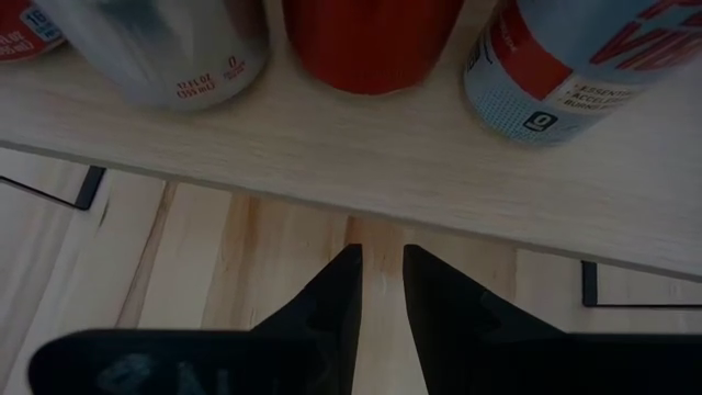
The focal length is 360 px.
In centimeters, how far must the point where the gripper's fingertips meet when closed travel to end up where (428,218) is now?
3.4

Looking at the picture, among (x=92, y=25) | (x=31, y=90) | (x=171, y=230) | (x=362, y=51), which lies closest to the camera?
(x=92, y=25)

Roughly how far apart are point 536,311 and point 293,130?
239mm

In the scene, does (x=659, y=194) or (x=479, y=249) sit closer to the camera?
(x=659, y=194)

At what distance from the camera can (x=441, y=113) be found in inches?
5.86

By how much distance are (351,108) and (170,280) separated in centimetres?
19.8

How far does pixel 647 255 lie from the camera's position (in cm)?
13.8

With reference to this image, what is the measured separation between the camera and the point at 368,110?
14.7cm

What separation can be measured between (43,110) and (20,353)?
203mm

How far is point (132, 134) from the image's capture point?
0.14 metres

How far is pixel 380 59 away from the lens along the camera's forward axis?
0.12m

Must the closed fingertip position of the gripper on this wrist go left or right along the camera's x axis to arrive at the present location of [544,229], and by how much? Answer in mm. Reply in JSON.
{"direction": "right", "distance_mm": 64}

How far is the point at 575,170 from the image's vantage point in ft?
0.48

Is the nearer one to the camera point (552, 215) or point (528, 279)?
point (552, 215)

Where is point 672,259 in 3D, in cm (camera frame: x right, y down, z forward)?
(12.6, 2.3, 13.8)

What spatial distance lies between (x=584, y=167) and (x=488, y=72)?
6.1 cm

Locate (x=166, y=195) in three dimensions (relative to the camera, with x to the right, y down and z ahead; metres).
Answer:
(-0.145, -0.004, 0.274)

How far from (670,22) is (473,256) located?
0.22 m

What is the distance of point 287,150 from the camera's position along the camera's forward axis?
13.9 centimetres

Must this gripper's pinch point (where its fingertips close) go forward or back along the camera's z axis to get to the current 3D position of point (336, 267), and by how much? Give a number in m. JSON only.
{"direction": "back", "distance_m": 0.022}

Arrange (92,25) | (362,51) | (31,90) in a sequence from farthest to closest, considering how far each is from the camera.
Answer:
(31,90), (362,51), (92,25)

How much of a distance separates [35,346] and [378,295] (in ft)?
0.78

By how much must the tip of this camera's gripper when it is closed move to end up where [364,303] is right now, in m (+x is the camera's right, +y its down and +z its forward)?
(-0.002, 0.058, 0.155)

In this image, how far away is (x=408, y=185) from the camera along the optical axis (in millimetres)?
139

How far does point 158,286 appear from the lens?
10.06 inches

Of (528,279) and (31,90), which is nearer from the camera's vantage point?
(31,90)

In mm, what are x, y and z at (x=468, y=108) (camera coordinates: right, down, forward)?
(49, -39, 150)
